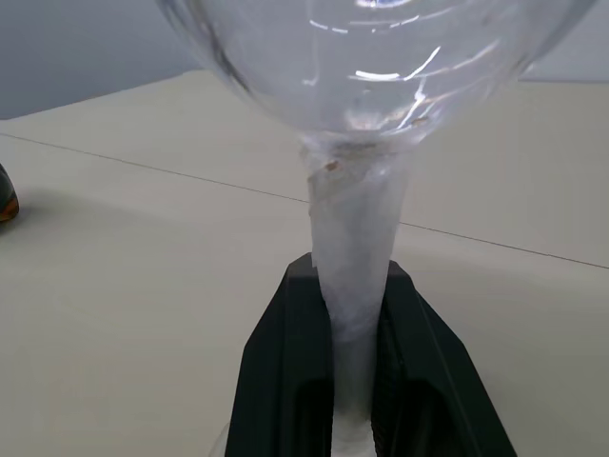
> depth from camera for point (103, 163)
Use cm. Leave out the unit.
33.8
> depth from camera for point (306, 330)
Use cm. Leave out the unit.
6.1
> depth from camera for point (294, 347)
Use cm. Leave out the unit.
5.9
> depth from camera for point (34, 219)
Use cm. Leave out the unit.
25.1
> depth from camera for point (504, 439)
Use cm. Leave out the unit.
5.4
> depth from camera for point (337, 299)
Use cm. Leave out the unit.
6.6
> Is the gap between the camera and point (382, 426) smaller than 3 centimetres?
No.
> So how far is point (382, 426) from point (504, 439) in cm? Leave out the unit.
1.9
